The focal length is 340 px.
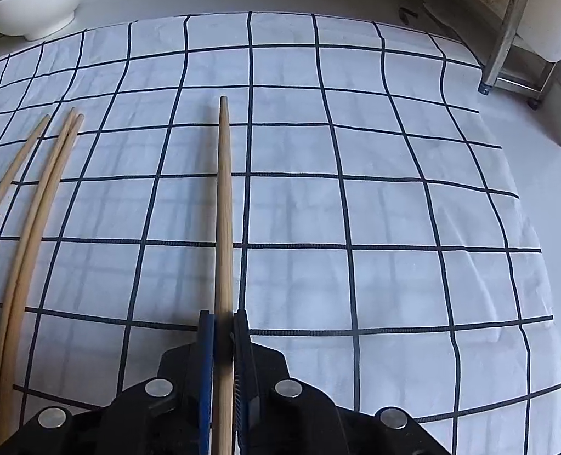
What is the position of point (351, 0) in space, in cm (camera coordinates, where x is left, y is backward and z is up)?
(-9.2, -31.5, 25.6)

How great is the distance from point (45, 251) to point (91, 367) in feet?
0.218

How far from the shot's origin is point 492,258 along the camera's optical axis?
0.498 ft

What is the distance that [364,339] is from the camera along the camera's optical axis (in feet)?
0.426

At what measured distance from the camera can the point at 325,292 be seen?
5.50 inches

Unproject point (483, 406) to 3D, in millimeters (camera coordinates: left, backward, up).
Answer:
(-95, -115, -76)

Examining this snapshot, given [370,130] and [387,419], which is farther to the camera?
[370,130]

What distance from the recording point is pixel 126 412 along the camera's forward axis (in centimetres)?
6.0

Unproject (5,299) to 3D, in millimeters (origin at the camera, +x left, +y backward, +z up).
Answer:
(131, -120, -34)

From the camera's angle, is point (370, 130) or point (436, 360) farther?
point (370, 130)

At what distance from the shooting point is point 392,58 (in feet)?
0.692

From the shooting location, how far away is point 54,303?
0.126 m

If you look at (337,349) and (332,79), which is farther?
(332,79)

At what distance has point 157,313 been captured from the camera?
0.130 meters

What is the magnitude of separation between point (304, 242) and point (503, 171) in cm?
14.9

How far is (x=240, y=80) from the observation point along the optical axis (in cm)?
21.1

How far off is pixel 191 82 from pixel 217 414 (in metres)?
0.199

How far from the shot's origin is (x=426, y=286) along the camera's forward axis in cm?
14.3

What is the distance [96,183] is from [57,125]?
0.241 feet

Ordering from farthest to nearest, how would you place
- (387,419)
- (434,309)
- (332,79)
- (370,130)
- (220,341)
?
1. (332,79)
2. (370,130)
3. (434,309)
4. (220,341)
5. (387,419)

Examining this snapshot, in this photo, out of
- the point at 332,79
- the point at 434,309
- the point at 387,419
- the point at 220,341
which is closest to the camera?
the point at 387,419

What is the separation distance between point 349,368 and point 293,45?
205mm

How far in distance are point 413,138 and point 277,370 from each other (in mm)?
163
